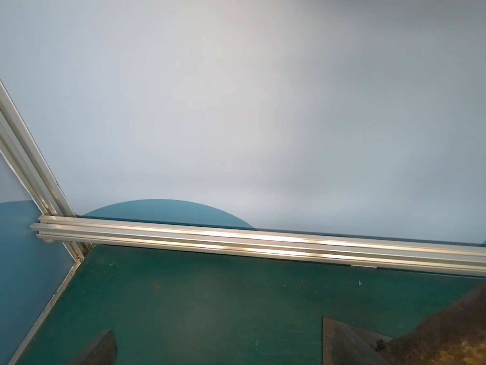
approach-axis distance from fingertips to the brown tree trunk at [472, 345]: 3 centimetres
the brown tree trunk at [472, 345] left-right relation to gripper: Right
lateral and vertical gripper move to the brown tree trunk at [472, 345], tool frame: Right: 17 centimetres, down: 5 centimetres
